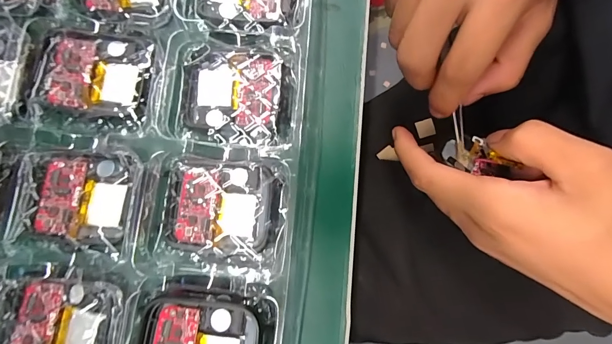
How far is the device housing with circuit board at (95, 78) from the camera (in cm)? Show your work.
Edges: (41, 65), (149, 82)
Real size ≈ 4.7 cm
Size in the image = √((149 - 41)² + (82 - 65)²) = 109 px
Focal length ≈ 340 px
Depth = focal length · real size / size in the image = 340 · 4.7 / 109 = 14.7 cm
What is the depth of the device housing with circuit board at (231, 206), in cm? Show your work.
Edges: (167, 204), (280, 204)
Real size ≈ 4.6 cm
Size in the image = 280 - 167 = 113 px
Depth = focal length · real size / size in the image = 340 · 4.6 / 113 = 13.8 cm
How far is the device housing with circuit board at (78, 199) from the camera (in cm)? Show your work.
Edges: (34, 176), (137, 176)
Real size ≈ 4.2 cm
Size in the image = 137 - 34 = 103 px
Depth = focal length · real size / size in the image = 340 · 4.2 / 103 = 13.9 cm
